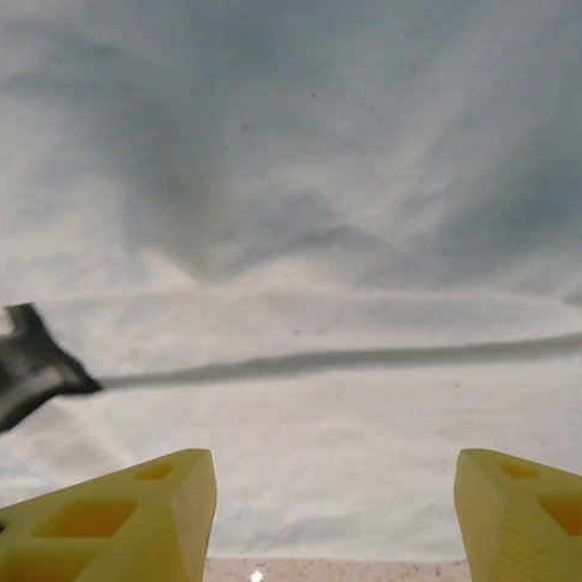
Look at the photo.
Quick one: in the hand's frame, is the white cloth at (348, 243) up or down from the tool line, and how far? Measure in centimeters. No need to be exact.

up 3

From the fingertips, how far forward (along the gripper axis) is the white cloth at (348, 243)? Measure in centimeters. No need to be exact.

5

